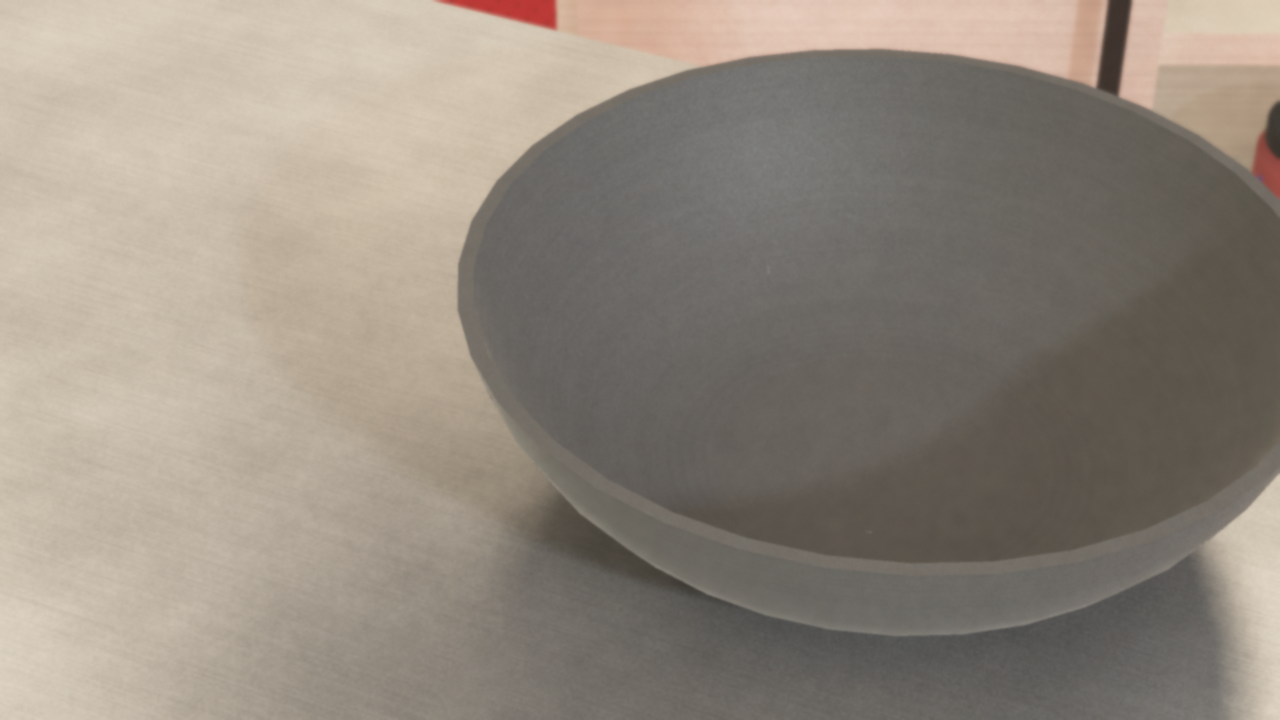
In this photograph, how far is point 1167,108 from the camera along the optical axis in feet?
5.23

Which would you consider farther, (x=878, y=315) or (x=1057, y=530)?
(x=878, y=315)

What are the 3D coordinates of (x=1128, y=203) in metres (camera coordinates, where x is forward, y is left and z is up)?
(0.547, -0.098, 0.032)

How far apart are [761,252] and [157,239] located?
0.433 ft

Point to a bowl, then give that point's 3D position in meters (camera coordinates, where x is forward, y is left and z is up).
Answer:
(885, 335), at (0.556, -0.050, 0.005)

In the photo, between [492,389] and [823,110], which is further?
[823,110]

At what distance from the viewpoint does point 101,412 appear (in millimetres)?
541

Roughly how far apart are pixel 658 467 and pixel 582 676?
0.176ft

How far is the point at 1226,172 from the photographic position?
1.737ft

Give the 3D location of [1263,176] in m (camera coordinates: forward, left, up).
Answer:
(1.452, -0.333, 0.098)

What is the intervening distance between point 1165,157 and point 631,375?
115 millimetres

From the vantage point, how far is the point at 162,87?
2.084 feet

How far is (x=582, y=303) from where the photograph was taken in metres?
0.54

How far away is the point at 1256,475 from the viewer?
0.46m

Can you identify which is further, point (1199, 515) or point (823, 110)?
point (823, 110)

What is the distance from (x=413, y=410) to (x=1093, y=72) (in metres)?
0.80

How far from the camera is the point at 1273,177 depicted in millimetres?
1443

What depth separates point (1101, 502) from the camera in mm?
515
